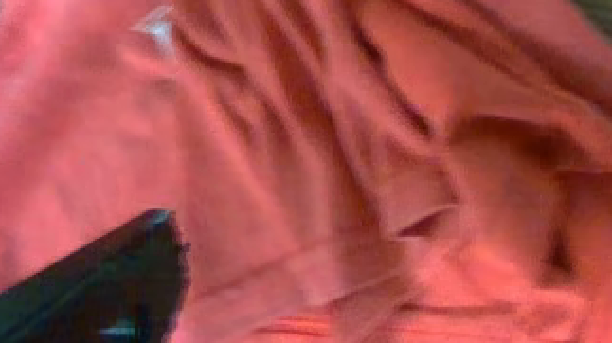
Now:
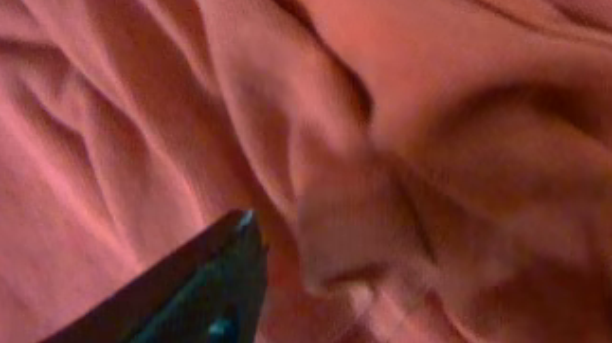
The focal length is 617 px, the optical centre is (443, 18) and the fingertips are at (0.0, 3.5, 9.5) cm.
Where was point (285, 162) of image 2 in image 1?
[371, 158]
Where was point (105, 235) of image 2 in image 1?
[258, 193]
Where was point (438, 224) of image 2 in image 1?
[462, 206]
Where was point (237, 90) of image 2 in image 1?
[346, 106]
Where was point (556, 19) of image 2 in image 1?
[544, 82]
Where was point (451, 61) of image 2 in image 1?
[474, 104]
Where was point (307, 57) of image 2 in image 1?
[390, 91]
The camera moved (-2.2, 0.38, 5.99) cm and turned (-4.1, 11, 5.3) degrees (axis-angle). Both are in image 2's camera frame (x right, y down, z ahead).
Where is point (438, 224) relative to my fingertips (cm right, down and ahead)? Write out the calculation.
In image 1: (462, 206)
Lens distortion: small
Corrected for the turn = (462, 206) rotated by (4.1, -11, -5.3) degrees = (359, 163)
Parallax in x = 359 − 438 = -79 px
Pixels from centre = 359 − 443 = -84 px
Depth = (focal length × move right − pixels from centre × move ahead) ÷ parallax = (617 × (-2.2) − (-84) × 5.99) ÷ (-79) = (-1357.4 − (-503.16)) ÷ (-79) = -854.24 ÷ (-79) = 10.8 cm
Right of the camera = (x − centre x) × depth ÷ focal length = (438 − 443) × 10.8 ÷ 617 = -0.1 cm
Down from the camera = (y − centre y) × depth ÷ focal length = (224 − 18) × 10.8 ÷ 617 = 3.6 cm
Offset = (right, down, depth) − fingertips = (-0.1, 3.6, 10.8) − (0.0, 3.5, 9.5) = (-0.1, 0.1, 1.3) cm
Between the fingers? maybe
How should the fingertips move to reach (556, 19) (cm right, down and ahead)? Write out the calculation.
In image 1: (544, 82)
Lens distortion: small
Corrected for the turn = (544, 82) rotated by (4.1, -11, -5.3) degrees = (428, 33)
Parallax in x = 428 − 556 = -128 px
Pixels from centre = 428 − 443 = -15 px
Depth = (focal length × move right − pixels from centre × move ahead) ÷ parallax = (617 × (-2.2) − (-15) × 5.99) ÷ (-128) = (-1357.4 − (-89.85)) ÷ (-128) = -1267.55 ÷ (-128) = 9.9 cm
Right of the camera = (x − centre x) × depth ÷ focal length = (556 − 443) × 9.9 ÷ 617 = 1.8 cm
Down from the camera = (y − centre y) × depth ÷ focal length = (19 − 18) × 9.9 ÷ 617 = 0.0 cm
Offset = (right, down, depth) − fingertips = (1.8, 0.0, 9.9) − (0.0, 3.5, 9.5) = (1.8, -3.5, 0.4) cm
Between the fingers? no
